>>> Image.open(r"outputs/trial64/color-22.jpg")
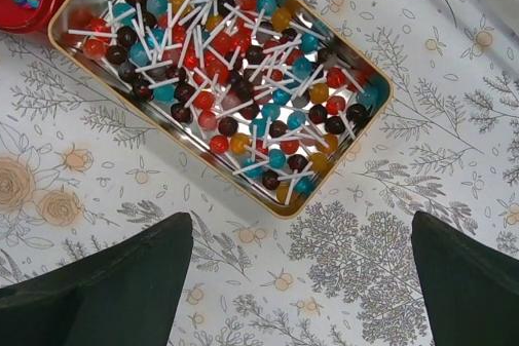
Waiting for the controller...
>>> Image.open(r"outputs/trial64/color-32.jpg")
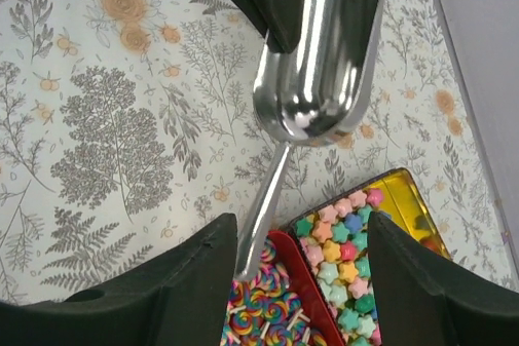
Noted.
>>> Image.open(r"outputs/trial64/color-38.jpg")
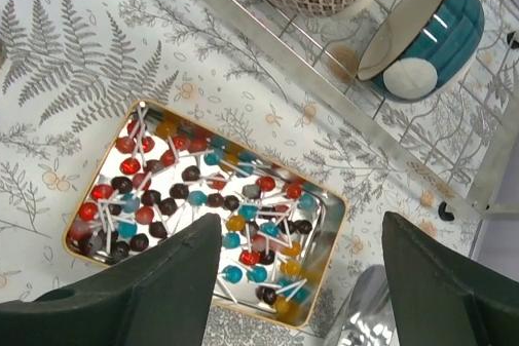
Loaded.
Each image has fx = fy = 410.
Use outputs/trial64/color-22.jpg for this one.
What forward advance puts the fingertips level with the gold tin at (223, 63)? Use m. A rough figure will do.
0.15 m
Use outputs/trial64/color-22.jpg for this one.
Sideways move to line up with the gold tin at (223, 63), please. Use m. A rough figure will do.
0.05 m to the left
